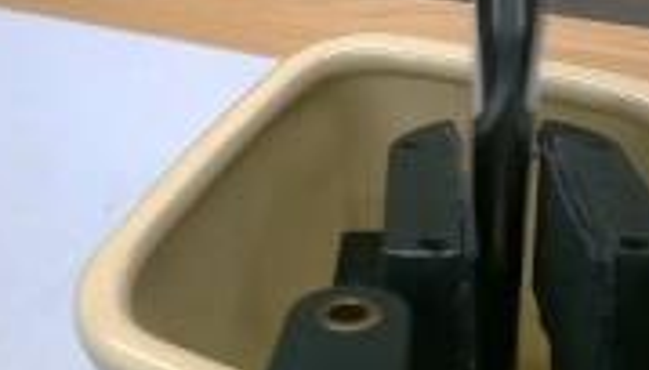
> how far apart the thin dark rod at (502, 161) and the cup at (208, 302)
Use mm. Digits only.
67
> Which one is more distant from the lens: the thin dark rod at (502, 161) or the cup at (208, 302)?
cup
> Quick one: depth of pixel (647, 223) (mm)? Digits only.
76
> How far does the camera sit from pixel (629, 295) (mm)? Digits only.
71
> Which is nearer to the camera, would you say: pixel (77, 244) or pixel (621, 215)?
pixel (621, 215)
> Distance between pixel (621, 215) and pixel (574, 143) please
Use mm. Digits only.
20
